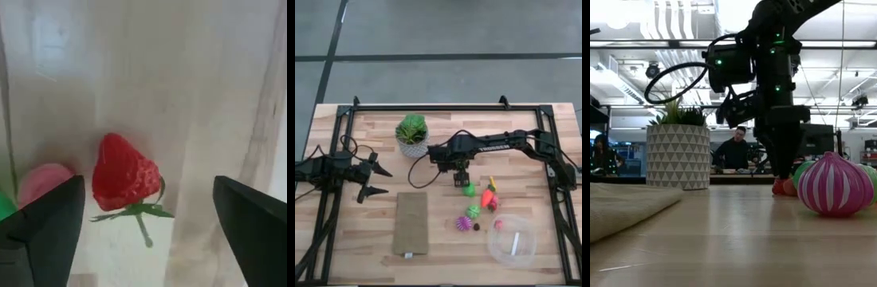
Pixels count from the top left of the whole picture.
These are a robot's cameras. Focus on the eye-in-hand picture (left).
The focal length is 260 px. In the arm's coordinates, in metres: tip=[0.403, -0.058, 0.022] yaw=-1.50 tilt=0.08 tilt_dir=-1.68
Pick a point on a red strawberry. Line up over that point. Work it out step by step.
Red strawberry: at (124, 182)
Going straight down, the gripper lands at: (158, 188)
Error right in the image ~ -0.014 m
Error up in the image ~ 0.004 m
Image right, in the arm's axes = (cos(yaw), sin(yaw)) = (cos(-1.50), sin(-1.50)) = (0.071, -0.997)
Image up, in the arm's axes = (-sin(yaw), cos(yaw)) = (0.997, 0.071)
Move = error right * image right + error up * image up = -0.014 * (0.071, -0.997) + 0.004 * (0.997, 0.071) = (0.003, 0.014) m
Goal = tip + move = (0.403, -0.058) + (0.003, 0.014) = (0.406, -0.044) m
Length of the move = sqrt(0.003**2 + 0.014**2) = 0.014 m
Lined up already (within 0.02 m)? 0.014 < 0.02, so yes
